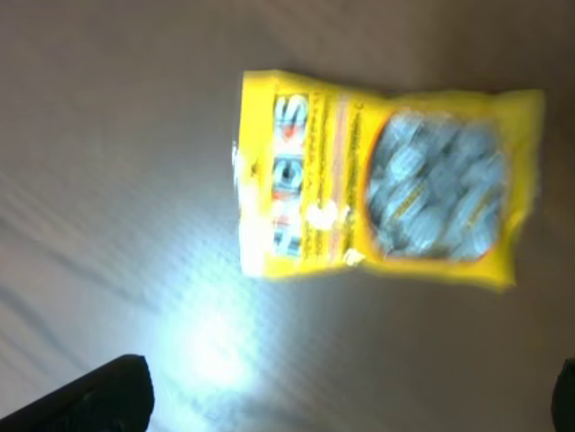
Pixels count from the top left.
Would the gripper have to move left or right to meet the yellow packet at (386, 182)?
Right.
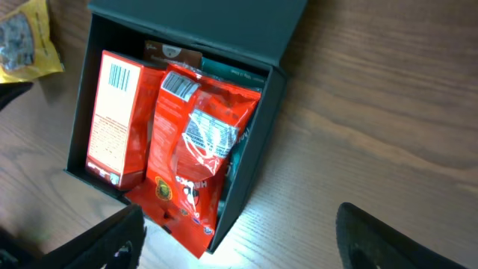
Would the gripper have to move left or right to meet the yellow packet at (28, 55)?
Left.
